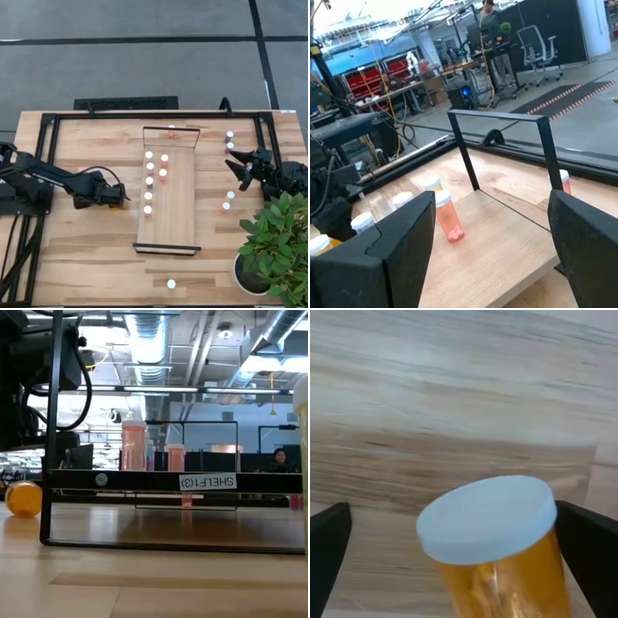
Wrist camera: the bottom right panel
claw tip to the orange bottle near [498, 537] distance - 2.6 centimetres
